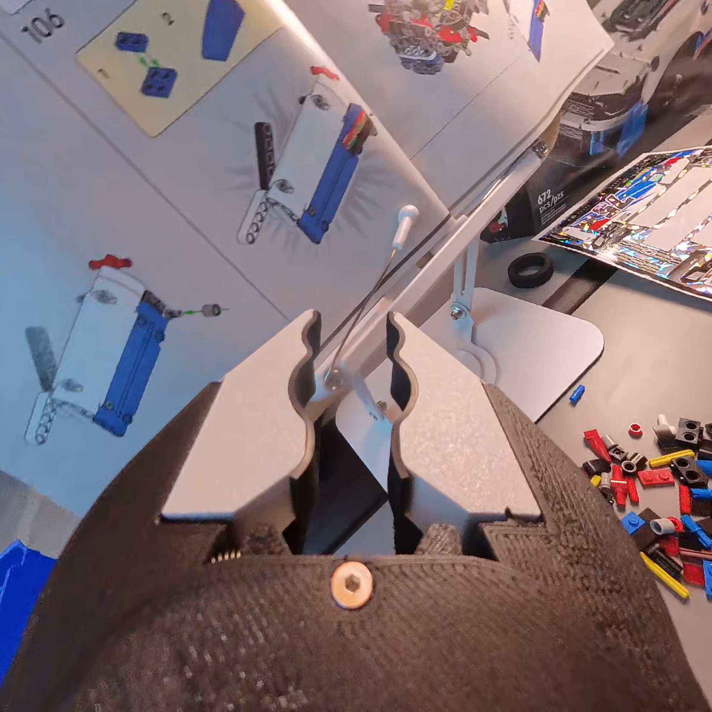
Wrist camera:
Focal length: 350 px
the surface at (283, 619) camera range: 4.7cm
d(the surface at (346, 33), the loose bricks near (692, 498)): 31.6cm
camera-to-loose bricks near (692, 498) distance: 20.3cm
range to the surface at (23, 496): 225.9cm
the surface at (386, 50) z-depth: 17.5cm
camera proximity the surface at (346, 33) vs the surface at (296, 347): The surface at (296, 347)
